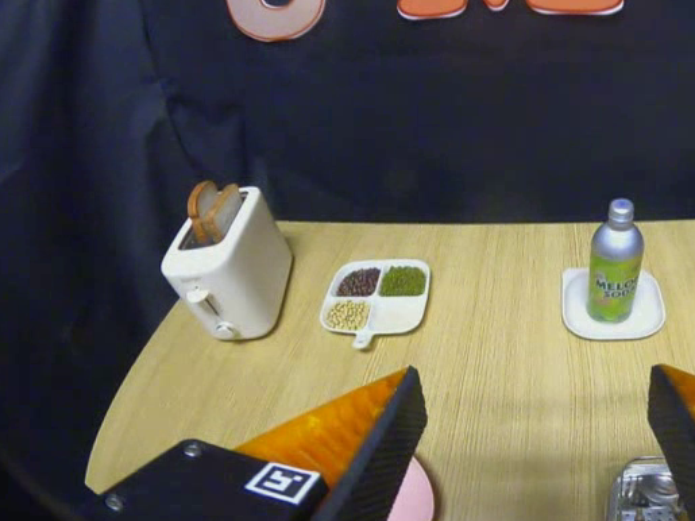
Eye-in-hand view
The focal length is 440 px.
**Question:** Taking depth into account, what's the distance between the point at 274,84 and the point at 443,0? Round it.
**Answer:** 38 cm

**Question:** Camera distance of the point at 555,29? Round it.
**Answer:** 51 cm

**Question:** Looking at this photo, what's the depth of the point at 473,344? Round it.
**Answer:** 54 cm

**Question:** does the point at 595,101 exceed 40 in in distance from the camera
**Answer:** Nope

